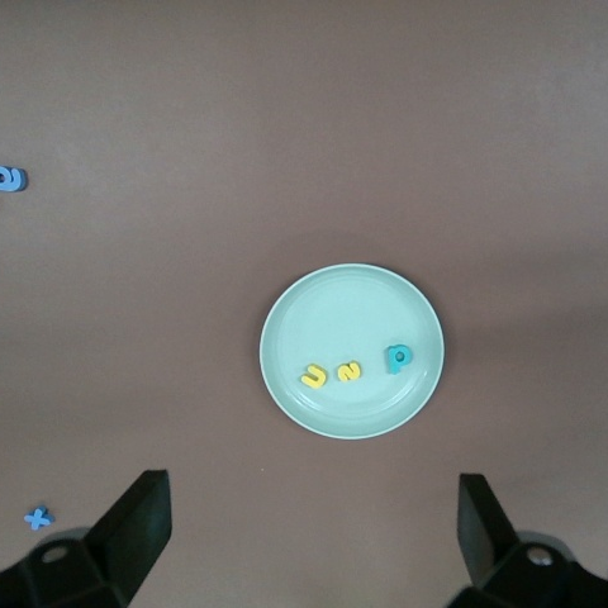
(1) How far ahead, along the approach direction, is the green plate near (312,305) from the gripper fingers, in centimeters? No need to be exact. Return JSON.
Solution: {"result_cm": 38}
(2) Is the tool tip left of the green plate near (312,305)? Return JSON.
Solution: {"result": false}
